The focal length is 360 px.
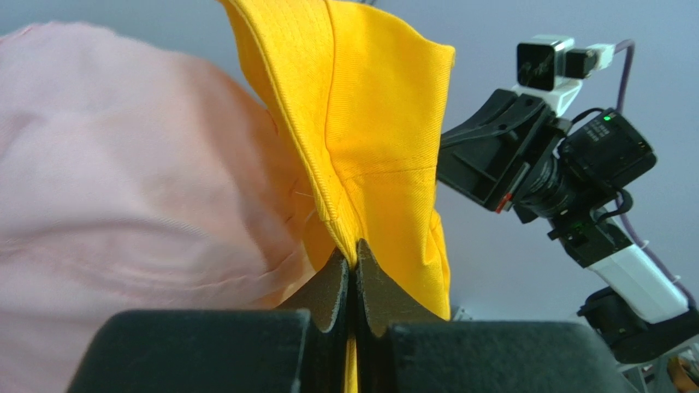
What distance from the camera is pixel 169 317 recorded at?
0.112ft

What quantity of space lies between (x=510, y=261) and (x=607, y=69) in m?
0.461

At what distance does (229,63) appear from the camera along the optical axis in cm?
71.3

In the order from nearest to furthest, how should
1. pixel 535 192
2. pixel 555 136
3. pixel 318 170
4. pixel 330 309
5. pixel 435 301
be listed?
pixel 330 309
pixel 318 170
pixel 435 301
pixel 555 136
pixel 535 192

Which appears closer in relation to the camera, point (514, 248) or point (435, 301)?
point (435, 301)

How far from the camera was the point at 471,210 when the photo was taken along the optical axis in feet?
2.877

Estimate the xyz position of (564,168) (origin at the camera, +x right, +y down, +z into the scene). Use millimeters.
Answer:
(203, -30, 340)

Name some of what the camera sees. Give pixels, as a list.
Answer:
- pink hat (123, 180)

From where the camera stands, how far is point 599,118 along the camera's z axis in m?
0.324

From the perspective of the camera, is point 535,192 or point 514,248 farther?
point 514,248

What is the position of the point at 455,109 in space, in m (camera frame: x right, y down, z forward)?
(0.238, -0.212, 0.831)

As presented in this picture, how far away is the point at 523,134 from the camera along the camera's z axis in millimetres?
290

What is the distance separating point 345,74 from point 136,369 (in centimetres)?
13.6

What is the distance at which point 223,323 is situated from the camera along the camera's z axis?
3.4 cm

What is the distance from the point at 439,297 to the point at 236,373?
0.504 ft

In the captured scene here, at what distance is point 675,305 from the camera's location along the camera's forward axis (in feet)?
1.344

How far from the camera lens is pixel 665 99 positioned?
0.648 m

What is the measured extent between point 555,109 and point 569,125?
2.0 centimetres
